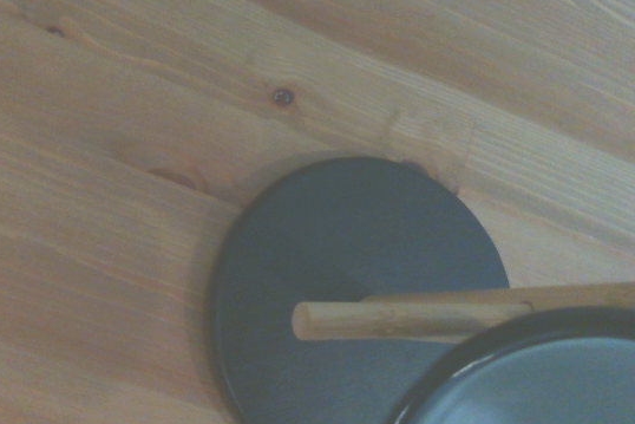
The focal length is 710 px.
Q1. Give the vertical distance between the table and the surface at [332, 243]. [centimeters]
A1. Its height is 1.5cm.

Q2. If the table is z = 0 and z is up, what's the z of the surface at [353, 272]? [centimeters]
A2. Its height is 1.6cm.

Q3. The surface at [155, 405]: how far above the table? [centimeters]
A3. It's 0.0cm up.

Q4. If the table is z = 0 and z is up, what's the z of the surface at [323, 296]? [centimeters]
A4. It's 1.6cm up.

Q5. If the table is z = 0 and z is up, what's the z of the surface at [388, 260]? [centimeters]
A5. It's 1.6cm up.

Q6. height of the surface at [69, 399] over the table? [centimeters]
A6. Its height is 0.0cm.

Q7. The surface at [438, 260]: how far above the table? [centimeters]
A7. It's 1.5cm up.

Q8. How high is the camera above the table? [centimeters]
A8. It's 32.6cm up.

